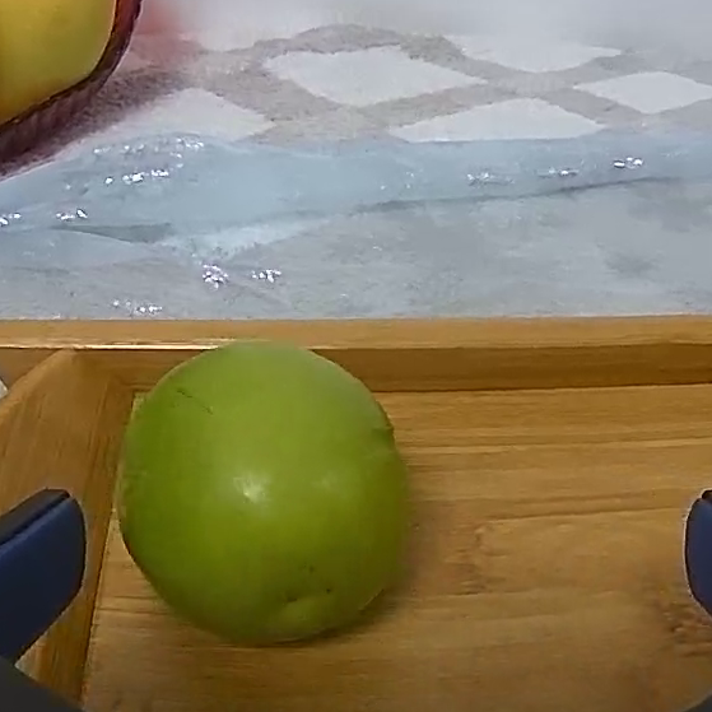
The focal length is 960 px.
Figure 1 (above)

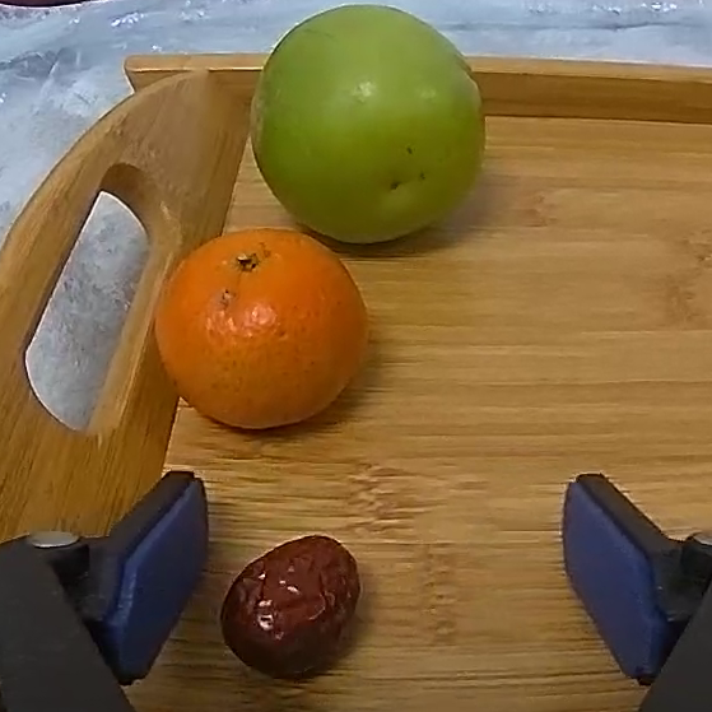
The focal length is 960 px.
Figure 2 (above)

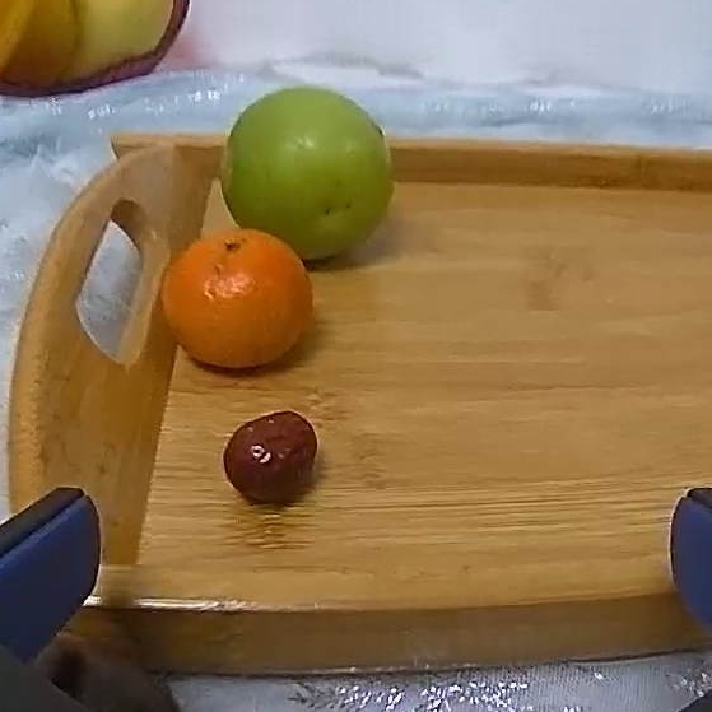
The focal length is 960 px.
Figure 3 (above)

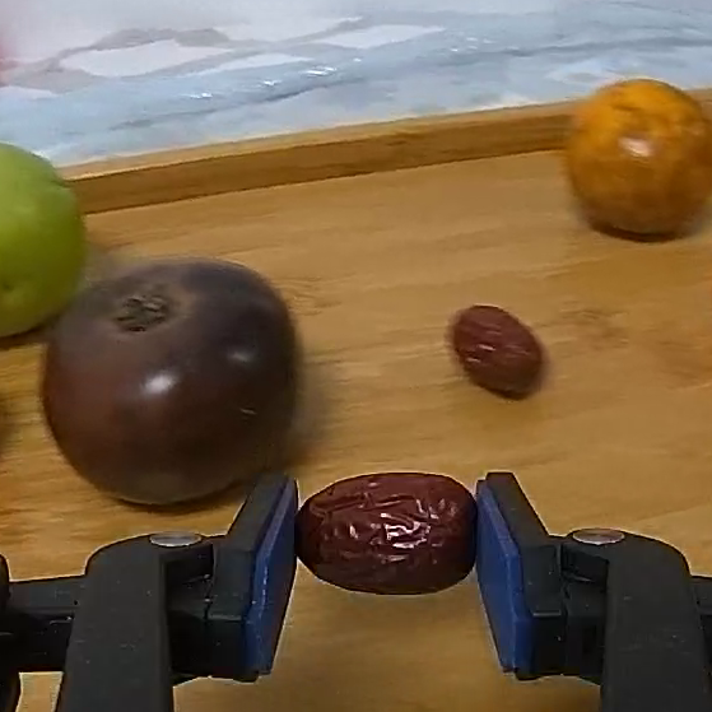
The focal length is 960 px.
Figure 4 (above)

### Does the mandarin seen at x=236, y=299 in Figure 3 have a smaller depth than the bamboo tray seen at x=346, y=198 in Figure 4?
yes

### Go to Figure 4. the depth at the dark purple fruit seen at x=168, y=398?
20.3 cm

